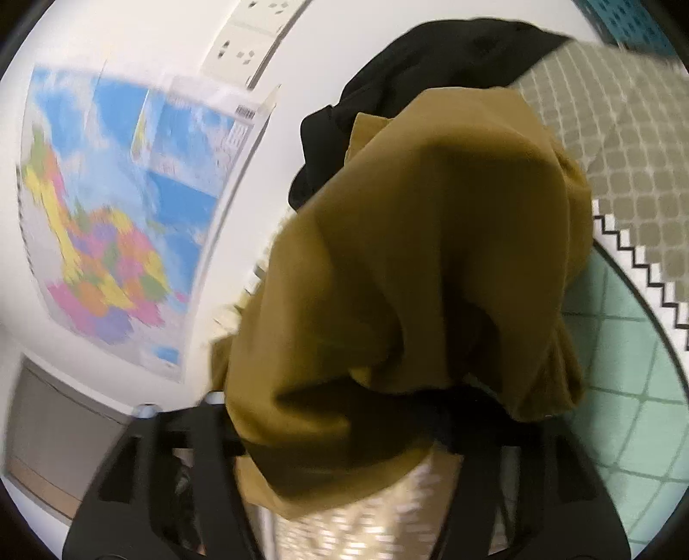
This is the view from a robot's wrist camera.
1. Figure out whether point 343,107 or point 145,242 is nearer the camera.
point 343,107
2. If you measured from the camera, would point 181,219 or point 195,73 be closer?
point 195,73
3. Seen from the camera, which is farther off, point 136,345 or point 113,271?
point 136,345
